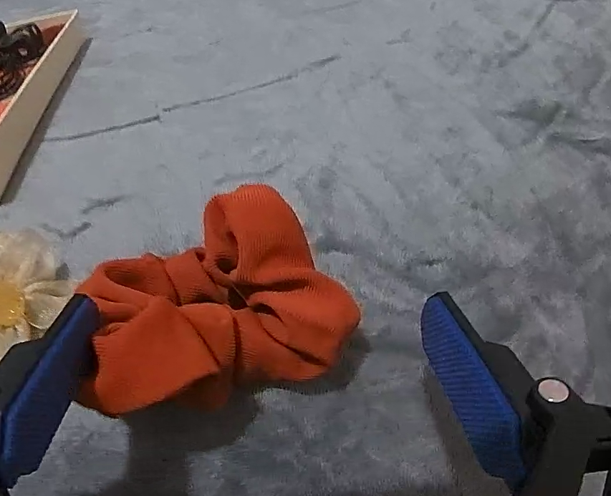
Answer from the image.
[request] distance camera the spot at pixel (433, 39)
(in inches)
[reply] That's 12.0 in.
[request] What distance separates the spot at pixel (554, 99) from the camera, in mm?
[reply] Estimated at 239 mm.
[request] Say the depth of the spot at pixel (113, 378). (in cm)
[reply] Roughly 10.4 cm.
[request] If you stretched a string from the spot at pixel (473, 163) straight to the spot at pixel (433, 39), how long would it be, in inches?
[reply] ~5.5 in
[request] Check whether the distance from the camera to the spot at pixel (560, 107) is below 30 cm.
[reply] Yes
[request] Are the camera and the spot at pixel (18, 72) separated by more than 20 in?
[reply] No
